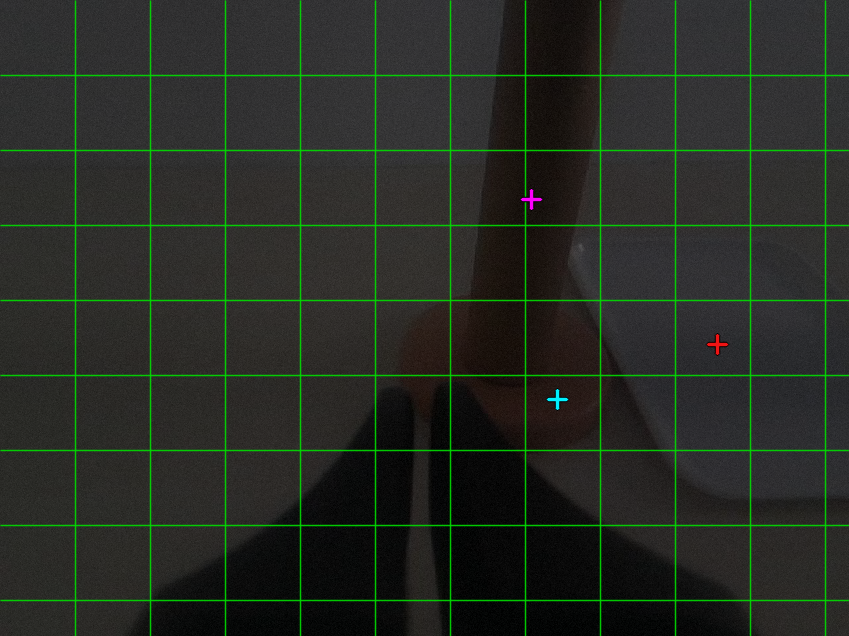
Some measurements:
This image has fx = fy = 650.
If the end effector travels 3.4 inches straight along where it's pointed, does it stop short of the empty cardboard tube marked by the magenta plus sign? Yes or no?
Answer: yes
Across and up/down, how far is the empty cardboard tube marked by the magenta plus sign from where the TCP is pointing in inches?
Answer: 1.9 right, 0.2 up
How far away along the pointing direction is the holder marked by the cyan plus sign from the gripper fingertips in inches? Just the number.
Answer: 8.6
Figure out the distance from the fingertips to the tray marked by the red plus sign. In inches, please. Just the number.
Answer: 14.8
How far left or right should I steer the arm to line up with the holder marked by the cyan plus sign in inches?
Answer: 2.9 right
